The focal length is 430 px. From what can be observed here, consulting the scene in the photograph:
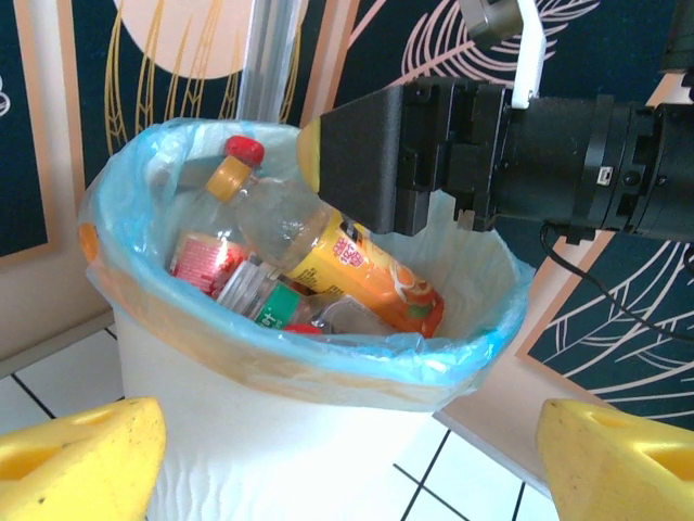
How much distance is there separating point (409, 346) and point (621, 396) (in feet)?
1.396

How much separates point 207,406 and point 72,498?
0.147 meters

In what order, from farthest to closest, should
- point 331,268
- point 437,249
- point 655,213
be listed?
point 437,249, point 331,268, point 655,213

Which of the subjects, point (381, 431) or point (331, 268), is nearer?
point (381, 431)

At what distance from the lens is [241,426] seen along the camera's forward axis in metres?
0.208

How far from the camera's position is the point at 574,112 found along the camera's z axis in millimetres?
177

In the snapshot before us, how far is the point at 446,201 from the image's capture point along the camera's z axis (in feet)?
1.140

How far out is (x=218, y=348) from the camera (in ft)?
0.565

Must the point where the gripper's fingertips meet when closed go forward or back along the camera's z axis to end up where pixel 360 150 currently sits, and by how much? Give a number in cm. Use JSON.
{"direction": "forward", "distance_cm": 8.4}

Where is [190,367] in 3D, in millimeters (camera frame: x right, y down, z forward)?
(-69, 47, 191)

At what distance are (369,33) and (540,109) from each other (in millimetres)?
364

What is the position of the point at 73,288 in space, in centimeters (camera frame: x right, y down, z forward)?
(-31.9, 3.0, 50.0)

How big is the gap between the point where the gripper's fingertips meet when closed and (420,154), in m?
0.117

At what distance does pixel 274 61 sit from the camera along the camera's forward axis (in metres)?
0.540

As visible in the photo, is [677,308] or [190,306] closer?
[190,306]

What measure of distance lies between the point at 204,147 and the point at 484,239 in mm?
223

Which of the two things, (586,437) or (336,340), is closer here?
(586,437)

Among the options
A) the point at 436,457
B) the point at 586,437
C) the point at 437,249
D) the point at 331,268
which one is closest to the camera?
the point at 586,437

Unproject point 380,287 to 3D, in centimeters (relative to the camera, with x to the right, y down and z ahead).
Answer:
(2.6, 1.8, 31.6)

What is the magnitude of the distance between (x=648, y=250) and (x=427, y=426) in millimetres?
312

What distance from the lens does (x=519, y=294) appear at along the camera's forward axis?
245 millimetres

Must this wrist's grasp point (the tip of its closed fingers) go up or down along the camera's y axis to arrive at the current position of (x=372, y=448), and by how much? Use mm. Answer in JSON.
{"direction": "down", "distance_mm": 69}

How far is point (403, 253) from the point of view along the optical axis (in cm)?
38.1

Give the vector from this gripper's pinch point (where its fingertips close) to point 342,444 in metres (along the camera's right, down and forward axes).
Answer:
(-0.003, 0.059, 0.127)

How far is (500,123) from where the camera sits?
17.0 centimetres

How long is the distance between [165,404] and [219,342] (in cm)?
8.2

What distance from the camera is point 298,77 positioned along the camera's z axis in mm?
550
